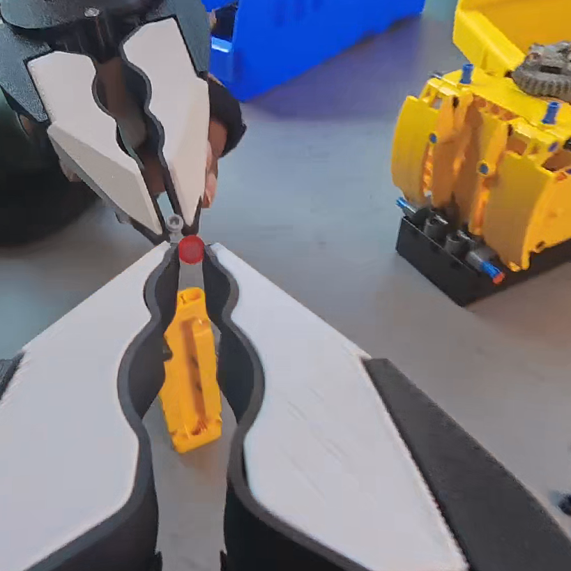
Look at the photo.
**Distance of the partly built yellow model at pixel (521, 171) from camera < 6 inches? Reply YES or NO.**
NO

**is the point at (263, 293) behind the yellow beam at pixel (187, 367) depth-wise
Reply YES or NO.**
NO

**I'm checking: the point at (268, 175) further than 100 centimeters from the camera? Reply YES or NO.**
NO

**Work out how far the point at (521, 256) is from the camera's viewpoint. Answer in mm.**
274 millimeters

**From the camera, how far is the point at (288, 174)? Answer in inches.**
16.2 inches

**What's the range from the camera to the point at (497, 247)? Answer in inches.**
11.4 inches

